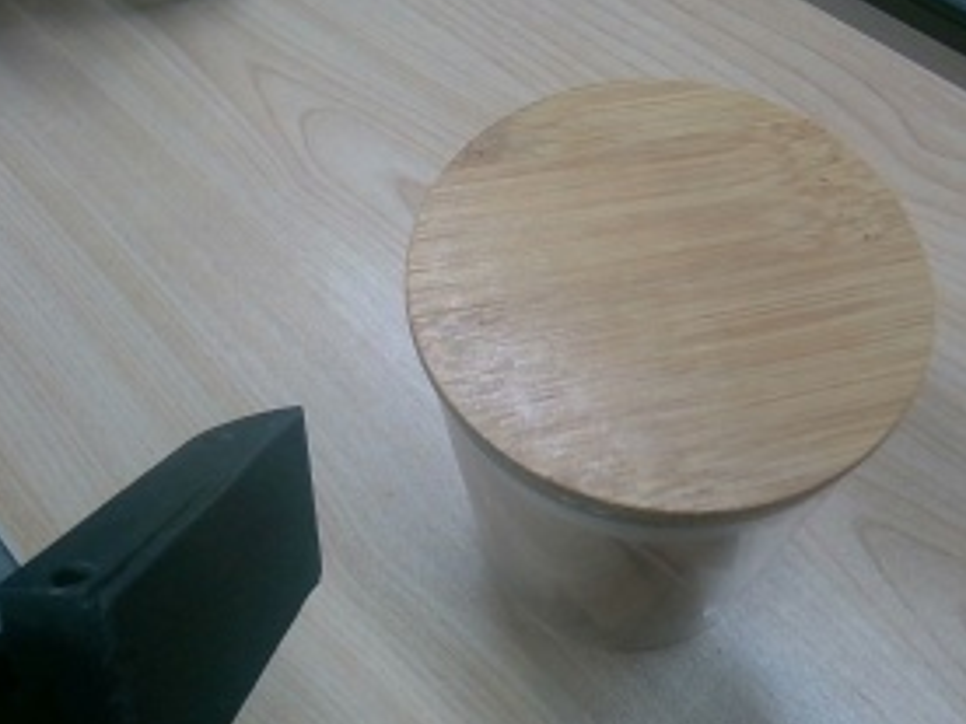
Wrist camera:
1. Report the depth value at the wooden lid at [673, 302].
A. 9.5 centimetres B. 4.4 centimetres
A
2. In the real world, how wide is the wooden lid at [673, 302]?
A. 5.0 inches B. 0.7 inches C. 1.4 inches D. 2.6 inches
D
